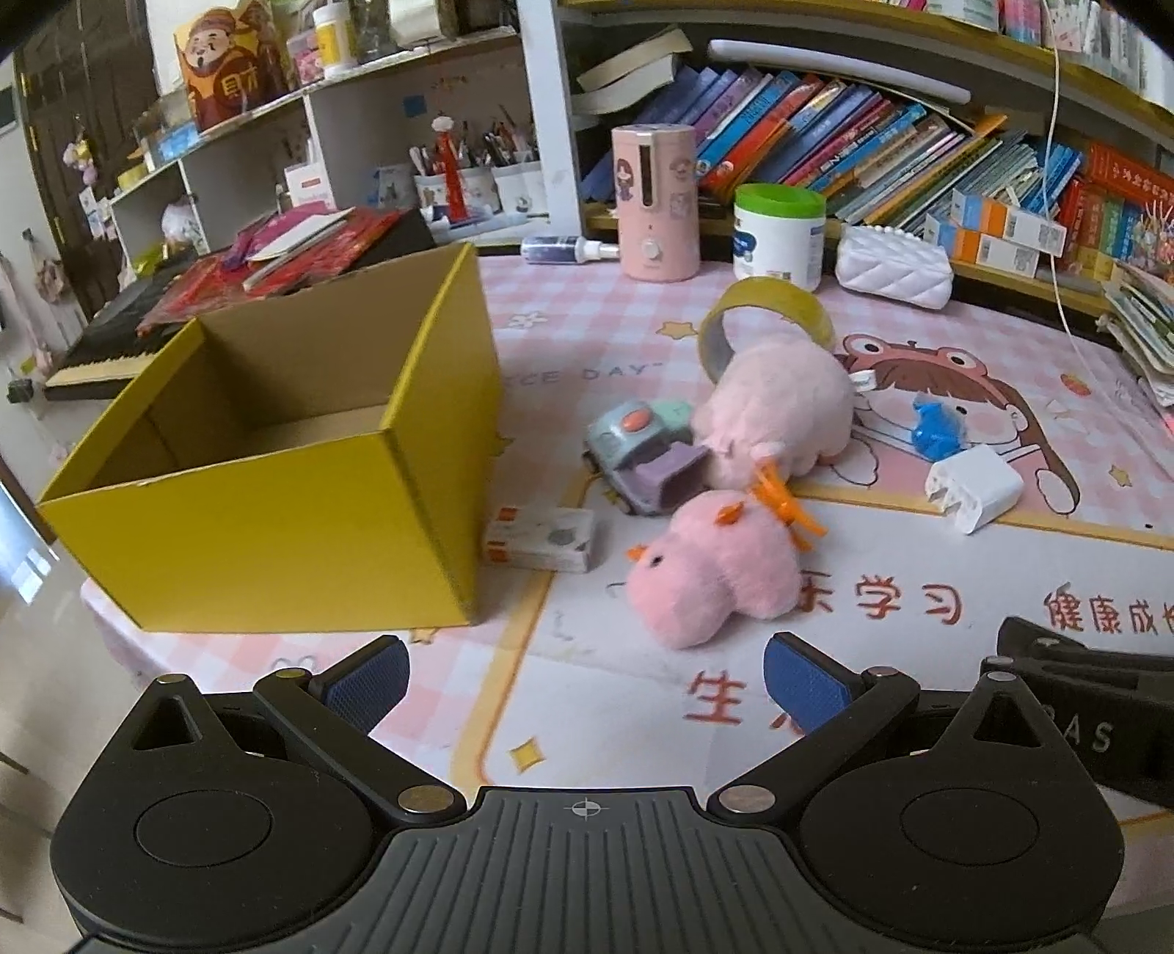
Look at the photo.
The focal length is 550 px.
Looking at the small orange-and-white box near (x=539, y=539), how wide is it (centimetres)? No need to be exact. Roughly 3 centimetres.
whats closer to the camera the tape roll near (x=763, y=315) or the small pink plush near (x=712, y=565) The small pink plush.
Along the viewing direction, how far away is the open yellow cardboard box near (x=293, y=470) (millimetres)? Roughly 181 millimetres.
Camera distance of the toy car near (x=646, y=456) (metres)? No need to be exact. Roughly 0.28 metres.
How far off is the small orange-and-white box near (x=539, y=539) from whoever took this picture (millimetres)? Roughly 274 millimetres.
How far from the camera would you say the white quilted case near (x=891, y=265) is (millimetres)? Roughly 437 millimetres.
